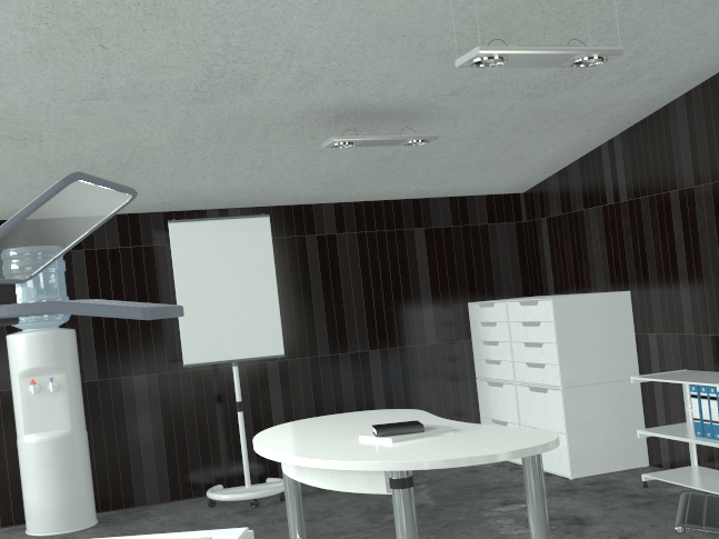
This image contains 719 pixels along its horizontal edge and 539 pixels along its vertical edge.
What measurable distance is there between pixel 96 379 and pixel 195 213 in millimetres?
1307

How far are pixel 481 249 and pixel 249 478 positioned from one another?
250 centimetres

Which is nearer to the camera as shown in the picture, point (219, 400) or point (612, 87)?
point (612, 87)

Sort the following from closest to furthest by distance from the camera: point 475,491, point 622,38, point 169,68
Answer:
point 169,68
point 622,38
point 475,491

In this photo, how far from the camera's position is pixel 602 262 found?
6.72 meters

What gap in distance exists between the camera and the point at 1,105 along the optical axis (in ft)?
15.1

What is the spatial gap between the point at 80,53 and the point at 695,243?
11.8 ft

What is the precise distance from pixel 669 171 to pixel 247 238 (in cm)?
273

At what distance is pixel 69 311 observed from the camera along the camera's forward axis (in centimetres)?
131

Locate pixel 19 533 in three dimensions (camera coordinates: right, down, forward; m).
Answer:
(-2.12, 1.65, 6.20)

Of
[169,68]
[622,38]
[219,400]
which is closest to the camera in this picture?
[169,68]

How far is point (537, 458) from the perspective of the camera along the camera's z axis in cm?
347

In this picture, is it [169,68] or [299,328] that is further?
[299,328]

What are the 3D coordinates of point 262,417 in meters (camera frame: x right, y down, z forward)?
(-0.68, 1.05, 6.97)

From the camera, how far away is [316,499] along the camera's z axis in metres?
6.38

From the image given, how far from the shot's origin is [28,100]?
15.1 ft

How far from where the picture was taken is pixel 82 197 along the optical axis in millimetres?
1365

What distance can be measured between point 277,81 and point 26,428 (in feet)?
9.29

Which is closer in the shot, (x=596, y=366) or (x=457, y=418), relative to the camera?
(x=596, y=366)

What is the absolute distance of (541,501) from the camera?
3467mm

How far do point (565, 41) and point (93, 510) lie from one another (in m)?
4.04

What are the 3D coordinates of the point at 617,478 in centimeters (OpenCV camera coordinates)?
(163, 132, 614)

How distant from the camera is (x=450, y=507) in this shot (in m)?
5.78
